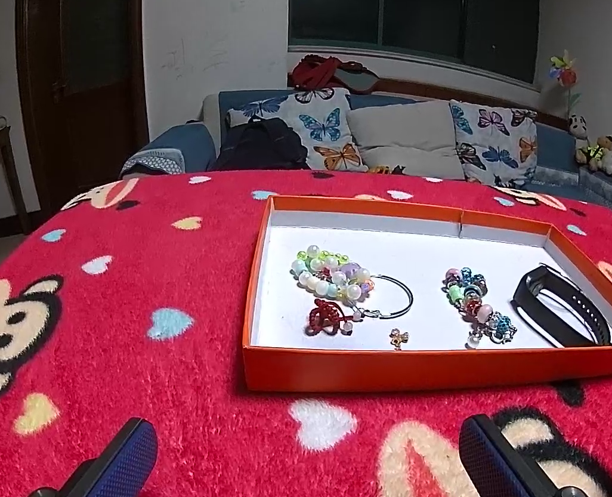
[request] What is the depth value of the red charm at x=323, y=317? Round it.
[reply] 8 in.
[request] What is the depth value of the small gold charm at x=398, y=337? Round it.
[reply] 8 in.
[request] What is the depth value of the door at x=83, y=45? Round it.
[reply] 68 in.
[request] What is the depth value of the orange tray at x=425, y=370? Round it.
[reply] 6 in.
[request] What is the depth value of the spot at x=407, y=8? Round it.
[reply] 90 in.
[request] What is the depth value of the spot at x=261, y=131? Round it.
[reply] 60 in.
